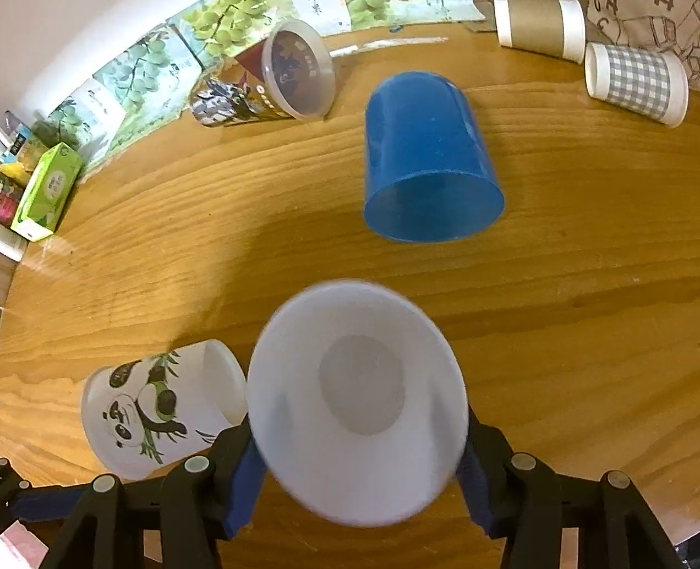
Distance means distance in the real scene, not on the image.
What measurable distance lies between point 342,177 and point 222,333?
128mm

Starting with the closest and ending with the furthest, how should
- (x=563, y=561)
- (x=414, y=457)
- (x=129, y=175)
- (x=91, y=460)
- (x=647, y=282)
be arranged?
(x=414, y=457) < (x=563, y=561) < (x=647, y=282) < (x=91, y=460) < (x=129, y=175)

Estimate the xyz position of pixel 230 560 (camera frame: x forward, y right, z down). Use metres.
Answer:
(0.146, -0.076, 0.166)

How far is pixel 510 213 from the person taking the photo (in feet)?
0.600

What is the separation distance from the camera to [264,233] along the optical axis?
0.724ft

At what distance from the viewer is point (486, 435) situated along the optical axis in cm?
8.1

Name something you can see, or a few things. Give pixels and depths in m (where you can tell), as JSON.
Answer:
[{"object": "clear printed cup", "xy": [274, 80]}, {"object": "blue cup", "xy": [428, 157], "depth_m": 0.141}, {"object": "checked cup", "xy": [637, 82]}, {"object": "wooden table", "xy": [604, 305], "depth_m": 0.149}, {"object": "plain white cup", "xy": [356, 410], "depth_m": 0.087}, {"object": "brown cup", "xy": [538, 27]}]

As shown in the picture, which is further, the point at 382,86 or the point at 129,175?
the point at 129,175

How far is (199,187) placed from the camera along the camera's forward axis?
26.0 centimetres

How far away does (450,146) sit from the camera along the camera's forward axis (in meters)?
0.143

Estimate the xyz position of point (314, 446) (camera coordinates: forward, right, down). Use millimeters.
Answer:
(84, -10, 44)

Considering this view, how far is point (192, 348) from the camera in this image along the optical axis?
6.04 inches

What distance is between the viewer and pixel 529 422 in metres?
0.140

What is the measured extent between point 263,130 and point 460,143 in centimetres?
18.8

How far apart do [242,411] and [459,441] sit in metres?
0.118

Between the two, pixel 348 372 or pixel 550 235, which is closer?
pixel 348 372

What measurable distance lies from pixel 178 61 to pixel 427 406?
0.491m

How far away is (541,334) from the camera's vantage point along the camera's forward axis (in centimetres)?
15.4
